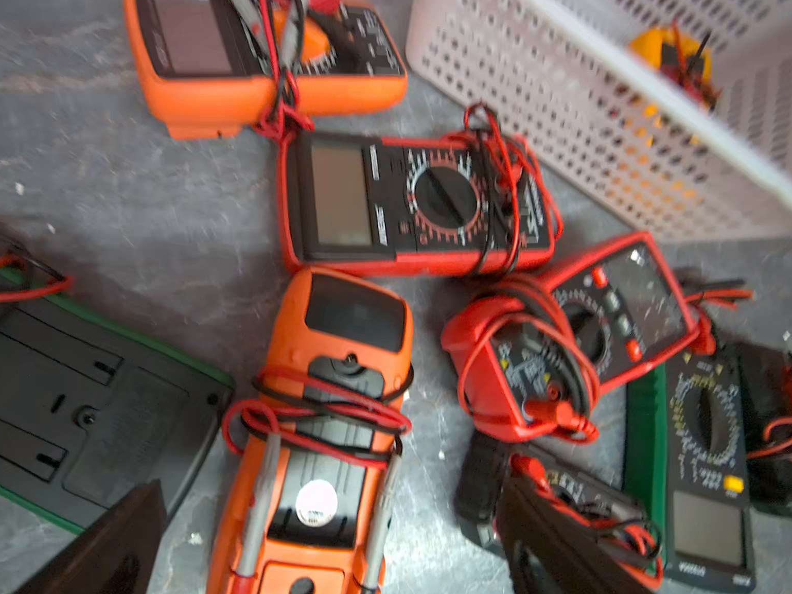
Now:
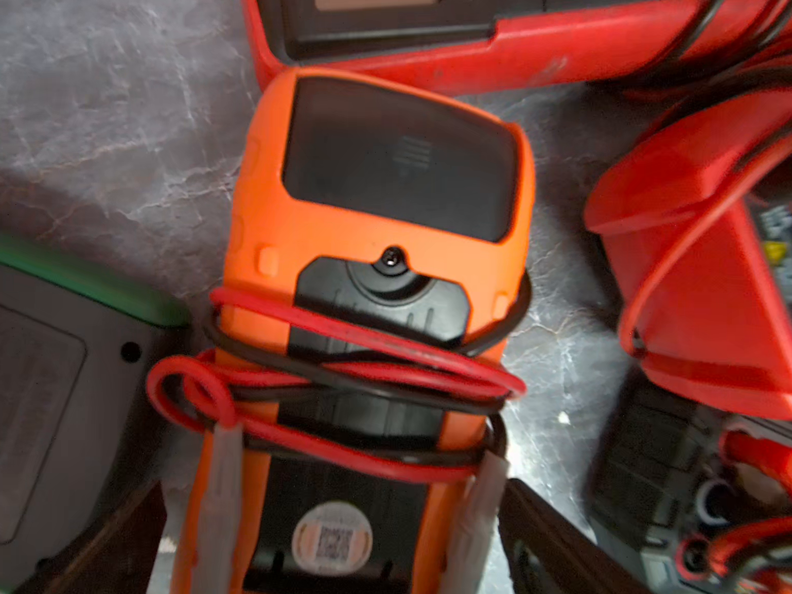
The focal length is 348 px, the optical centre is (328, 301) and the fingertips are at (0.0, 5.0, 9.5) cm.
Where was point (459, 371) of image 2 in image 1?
[381, 412]
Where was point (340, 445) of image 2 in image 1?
[325, 445]
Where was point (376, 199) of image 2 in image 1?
[344, 331]
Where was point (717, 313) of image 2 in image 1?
[490, 390]
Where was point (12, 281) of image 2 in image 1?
[155, 358]
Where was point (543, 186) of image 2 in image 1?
[425, 323]
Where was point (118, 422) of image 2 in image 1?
[201, 439]
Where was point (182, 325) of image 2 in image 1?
[233, 386]
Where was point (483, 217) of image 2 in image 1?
[390, 341]
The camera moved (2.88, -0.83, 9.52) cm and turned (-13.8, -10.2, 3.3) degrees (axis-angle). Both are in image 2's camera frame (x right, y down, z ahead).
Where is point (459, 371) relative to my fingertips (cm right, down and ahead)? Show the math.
Match in image 1: (381, 412)
Lens distortion: small, but non-square pixels can throw off triangulation
Depth by eye ≈ 7.7 cm
Right of the camera = (x − centre x) × depth / focal length = (459 − 328) × 7.7 / 348 = 2.9 cm
Down from the camera = (y − centre y) × depth / focal length = (371 − 301) × 7.7 / 348 = 1.5 cm
Offset = (right, down, depth) − fingertips = (2.9, 1.5, 7.7) − (0.0, 5.0, 9.5) = (2.9, -3.5, -1.8) cm
Between the fingers? no
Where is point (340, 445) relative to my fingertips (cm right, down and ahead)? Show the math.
Match in image 1: (325, 445)
Lens distortion: small, but non-square pixels can throw off triangulation
Depth by eye ≈ 7.9 cm
Right of the camera ≈ 0.3 cm
Down from the camera ≈ 3.1 cm
Offset = (right, down, depth) − fingertips = (0.3, 3.1, 7.9) − (0.0, 5.0, 9.5) = (0.3, -1.9, -1.6) cm
Between the fingers? no
